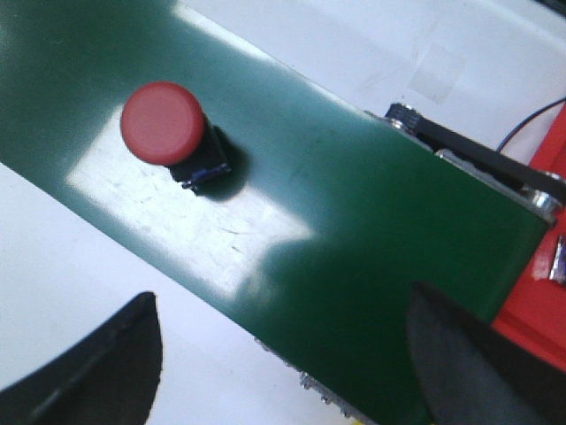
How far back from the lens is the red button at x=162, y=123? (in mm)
Roughly 176 mm from the viewpoint.
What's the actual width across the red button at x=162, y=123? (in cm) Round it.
Looks like 3 cm.
